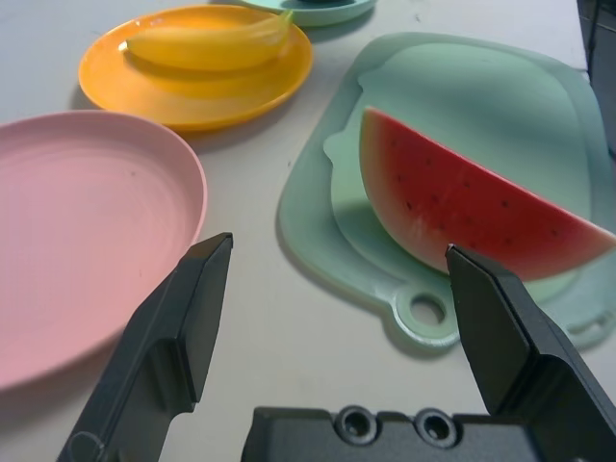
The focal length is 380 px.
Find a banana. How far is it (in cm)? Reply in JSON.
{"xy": [195, 48], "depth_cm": 32.6}
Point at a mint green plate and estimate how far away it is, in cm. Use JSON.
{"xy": [420, 77], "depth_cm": 34.3}
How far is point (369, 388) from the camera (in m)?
0.172
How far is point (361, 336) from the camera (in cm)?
18.8
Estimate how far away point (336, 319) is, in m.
0.194
